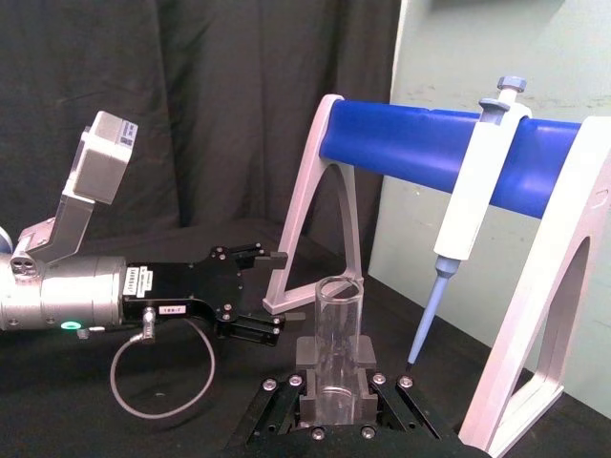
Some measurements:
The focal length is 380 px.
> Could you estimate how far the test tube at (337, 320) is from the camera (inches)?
It's about 5.3 in away.
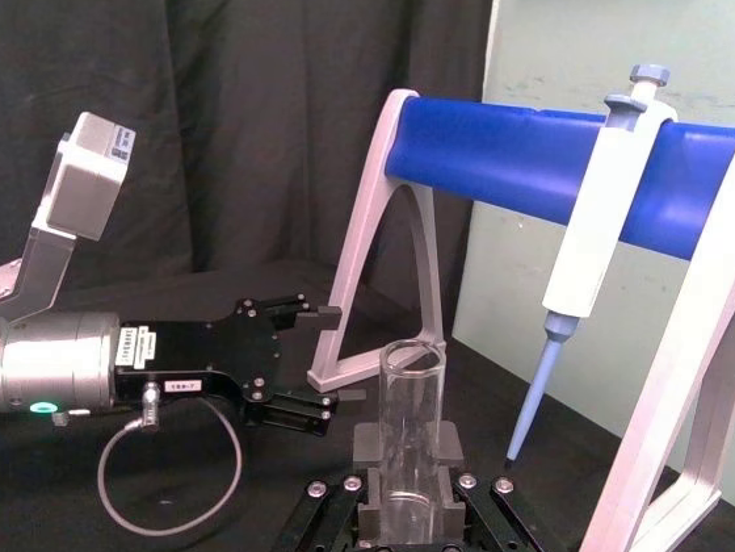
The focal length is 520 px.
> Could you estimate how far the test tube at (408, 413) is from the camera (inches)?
It's about 5.3 in away.
